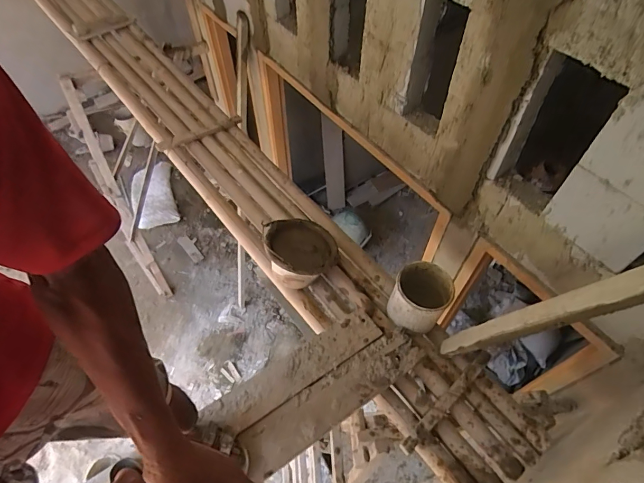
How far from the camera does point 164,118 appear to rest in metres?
2.166

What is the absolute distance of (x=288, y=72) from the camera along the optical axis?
6.636ft

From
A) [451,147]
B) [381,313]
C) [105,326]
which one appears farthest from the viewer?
[381,313]

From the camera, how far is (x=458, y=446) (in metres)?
1.209

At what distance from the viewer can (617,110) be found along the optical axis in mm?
862

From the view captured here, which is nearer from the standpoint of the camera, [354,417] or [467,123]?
[467,123]

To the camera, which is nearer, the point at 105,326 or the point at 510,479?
the point at 105,326

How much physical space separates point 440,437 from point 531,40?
111.6cm

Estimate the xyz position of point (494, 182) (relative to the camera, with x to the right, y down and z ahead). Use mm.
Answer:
(539, -184, 1244)

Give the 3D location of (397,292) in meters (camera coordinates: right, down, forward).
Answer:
(0.248, 0.166, 1.306)

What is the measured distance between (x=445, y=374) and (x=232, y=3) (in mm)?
2254

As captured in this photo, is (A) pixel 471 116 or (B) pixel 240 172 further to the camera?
(B) pixel 240 172

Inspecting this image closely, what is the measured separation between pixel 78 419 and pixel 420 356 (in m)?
1.007

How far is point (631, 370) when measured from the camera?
3.719 ft

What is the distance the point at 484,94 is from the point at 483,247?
55.3cm

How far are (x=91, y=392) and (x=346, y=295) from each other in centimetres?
103.6

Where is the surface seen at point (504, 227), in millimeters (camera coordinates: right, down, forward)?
(591, -45, 1289)

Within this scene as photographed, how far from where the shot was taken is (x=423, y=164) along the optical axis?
147.2 centimetres

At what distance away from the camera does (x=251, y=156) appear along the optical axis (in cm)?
198.8

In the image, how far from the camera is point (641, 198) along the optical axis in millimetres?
903

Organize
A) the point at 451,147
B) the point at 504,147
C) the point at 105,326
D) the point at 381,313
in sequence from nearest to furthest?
1. the point at 105,326
2. the point at 504,147
3. the point at 451,147
4. the point at 381,313

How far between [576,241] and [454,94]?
541 millimetres

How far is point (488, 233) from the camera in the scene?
4.483ft
